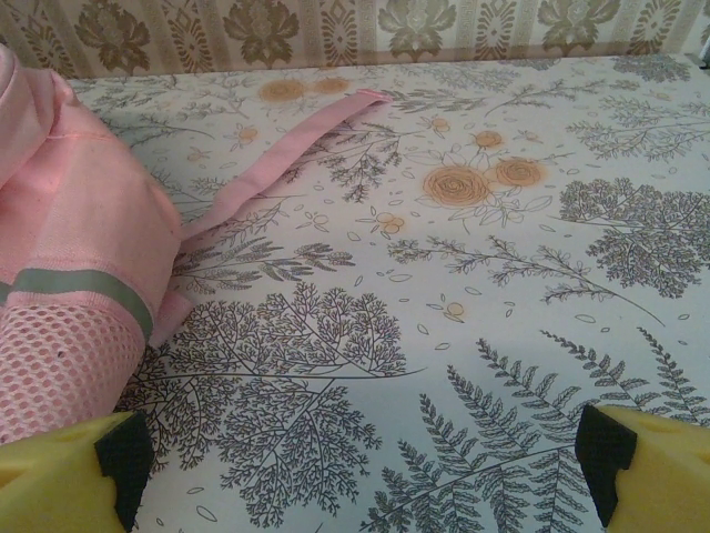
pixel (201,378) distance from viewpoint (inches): 7.4
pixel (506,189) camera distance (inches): 10.3
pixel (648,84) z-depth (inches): 13.1
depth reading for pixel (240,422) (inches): 6.9
